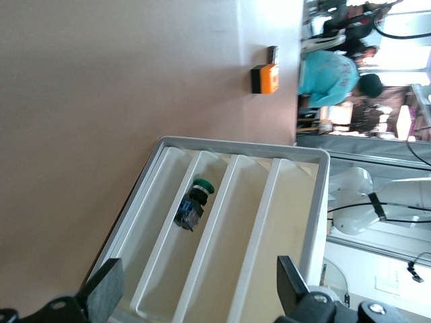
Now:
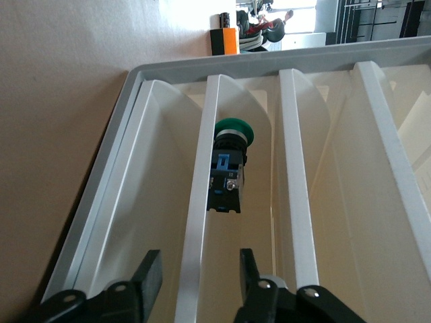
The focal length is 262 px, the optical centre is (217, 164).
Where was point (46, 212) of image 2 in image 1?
[106, 216]
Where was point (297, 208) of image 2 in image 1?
[204, 237]
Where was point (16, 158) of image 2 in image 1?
[97, 197]
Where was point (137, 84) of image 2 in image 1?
[161, 148]
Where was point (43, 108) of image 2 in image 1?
[109, 175]
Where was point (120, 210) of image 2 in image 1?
[138, 218]
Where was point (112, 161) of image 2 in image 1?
[138, 194]
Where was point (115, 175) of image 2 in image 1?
[138, 201]
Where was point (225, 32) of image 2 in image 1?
[264, 71]
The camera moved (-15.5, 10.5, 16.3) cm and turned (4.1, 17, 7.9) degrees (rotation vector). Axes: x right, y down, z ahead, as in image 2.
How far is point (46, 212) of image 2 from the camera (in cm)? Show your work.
In image 1: (106, 216)
Lens distortion: small
Corrected for the turn = (106, 216) rotated by (-4.1, -17, -7.9) degrees = (6, 273)
Shift in y = 273 - 212 = 61 px
Pixels from centre = 273 - 164 = 109 px
Depth = (focal length * move down - pixels from centre * move ahead) / shift = (262 * 10.5 - 109 * 16.3) / 61 = (2751 - 1776.7) / 61 = 974.3 / 61 = 16.0 cm
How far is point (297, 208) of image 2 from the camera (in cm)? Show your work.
In image 1: (204, 237)
Lens distortion: small
Corrected for the turn = (204, 237) rotated by (-4.1, -17, -7.9) degrees = (134, 269)
Shift in x = 134 - 297 = -163 px
Pixels from centre = 134 - 217 = -83 px
Depth = (focal length * move right - pixels from centre * move ahead) / shift = (262 * (-15.5) - (-83) * 16.3) / (-163) = (-4061 - (-1352.9)) / (-163) = -2708.1 / (-163) = 16.6 cm
